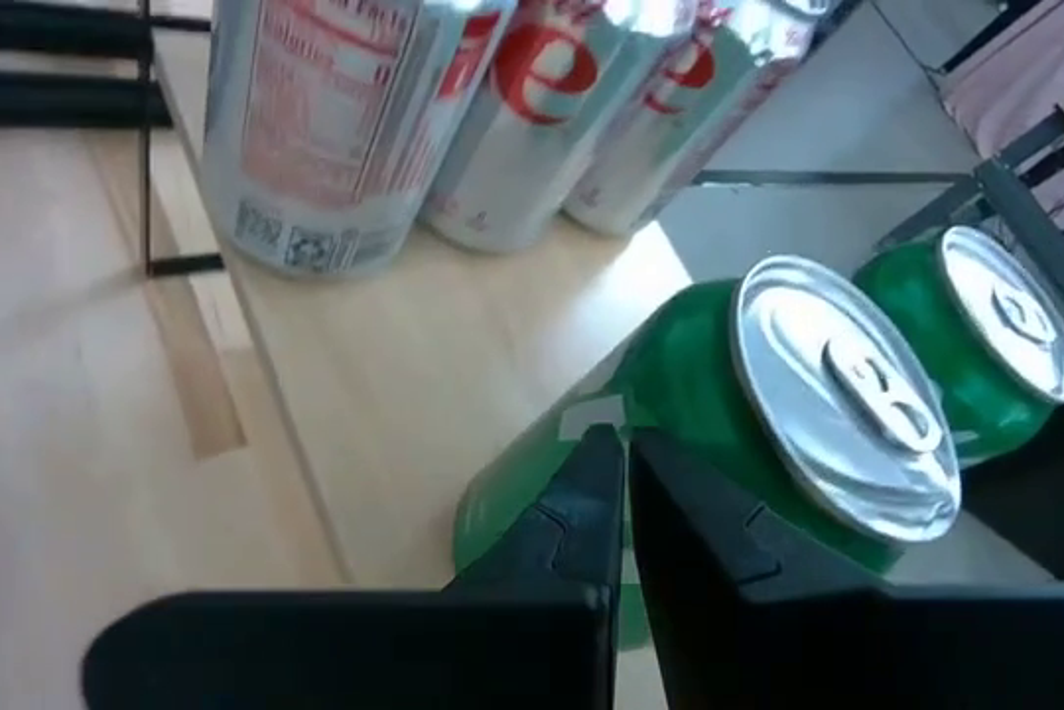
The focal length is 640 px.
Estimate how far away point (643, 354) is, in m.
0.122
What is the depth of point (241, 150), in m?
0.165
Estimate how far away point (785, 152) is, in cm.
262.1
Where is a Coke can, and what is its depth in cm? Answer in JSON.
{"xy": [714, 79], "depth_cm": 22.0}
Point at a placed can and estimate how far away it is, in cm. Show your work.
Location: (972, 312)
Edge pixels: (923, 239), (1036, 432)
Span in pixels = √((1036 − 923)² + (432 − 239)²) = 224 px
Physical span ≈ 5.8 cm
Depth = focal length × physical span / span in pixels = 640 × 5.8 / 224 = 16.6 cm
